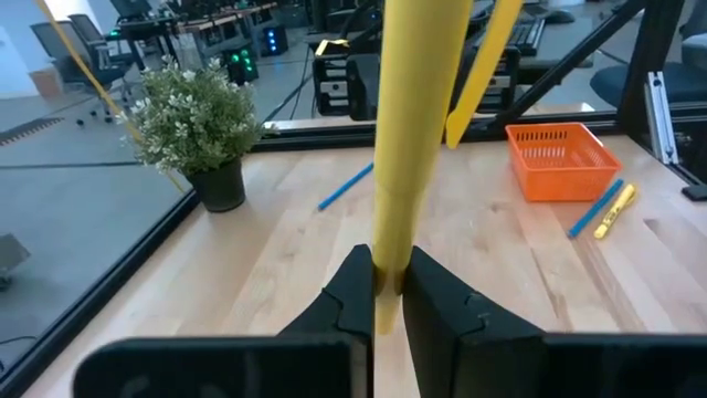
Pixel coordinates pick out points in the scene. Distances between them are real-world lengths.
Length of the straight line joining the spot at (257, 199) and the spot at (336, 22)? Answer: Estimated: 0.723 meters.
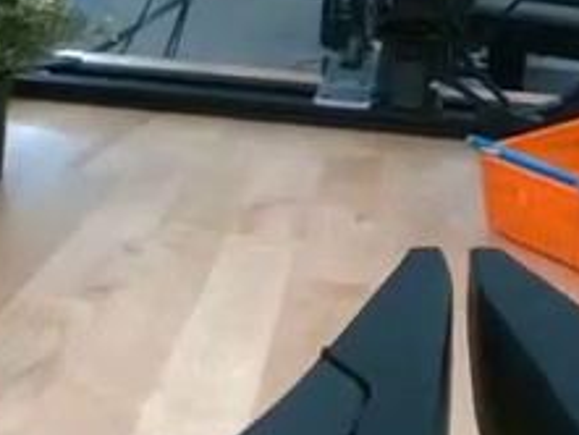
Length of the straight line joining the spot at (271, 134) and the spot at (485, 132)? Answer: Estimated: 0.191 meters.
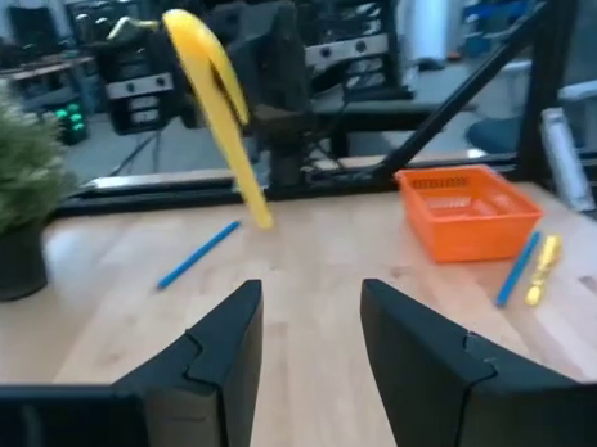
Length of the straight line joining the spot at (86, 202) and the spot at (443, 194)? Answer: Estimated: 0.525 meters.
